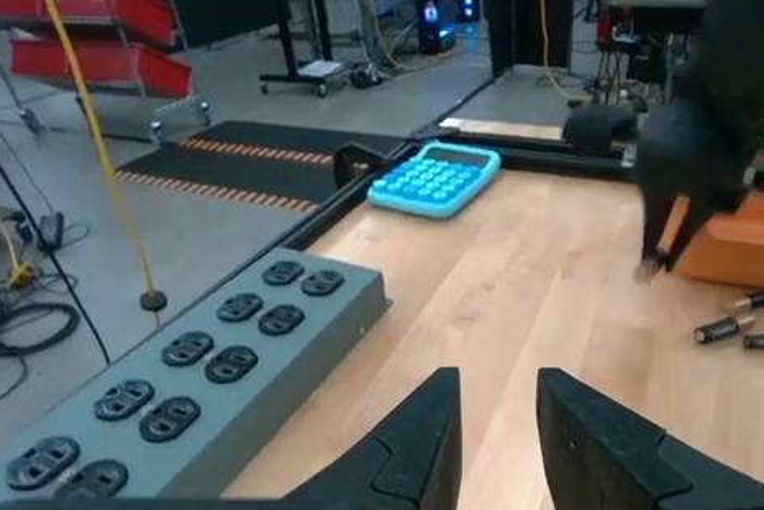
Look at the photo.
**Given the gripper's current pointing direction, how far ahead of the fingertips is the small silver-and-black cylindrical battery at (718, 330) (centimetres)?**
27.7 centimetres

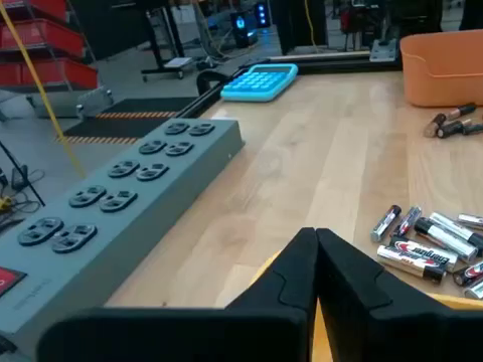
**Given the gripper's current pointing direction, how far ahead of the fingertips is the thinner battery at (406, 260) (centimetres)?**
11.2 centimetres

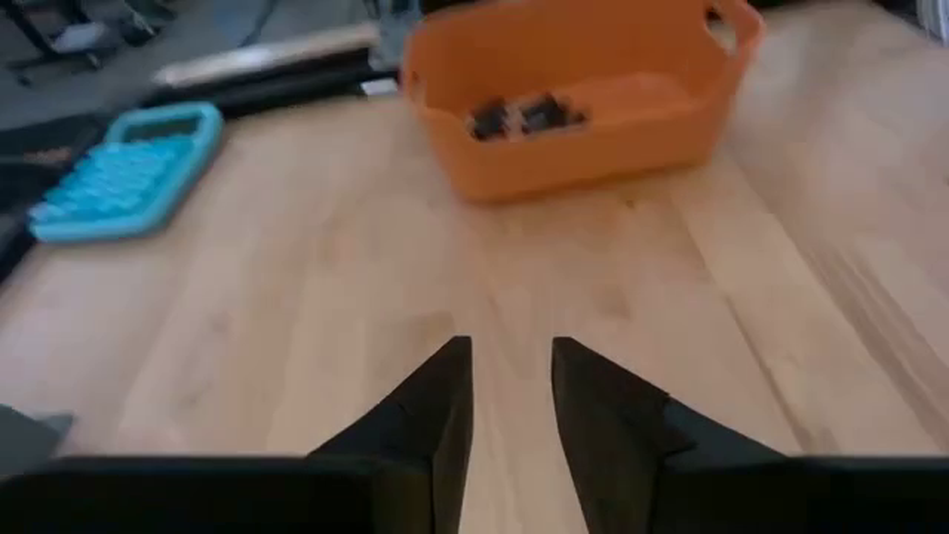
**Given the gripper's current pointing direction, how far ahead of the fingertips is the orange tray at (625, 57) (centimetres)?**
29.6 centimetres

